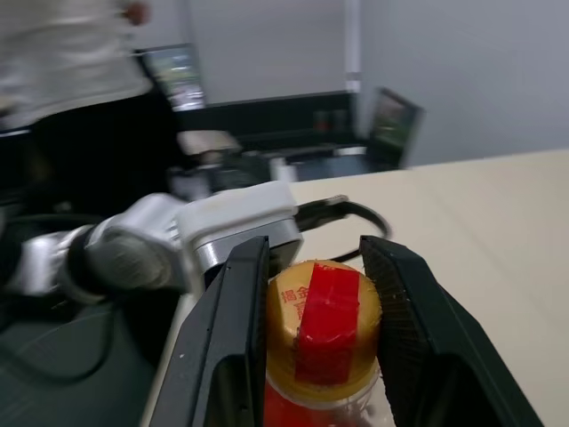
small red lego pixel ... Not found.
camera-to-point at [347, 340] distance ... 73 mm.
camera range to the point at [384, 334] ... 79 mm.
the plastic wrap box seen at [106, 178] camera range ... Plastic wrap box not visible.
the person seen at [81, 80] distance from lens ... 904 mm.
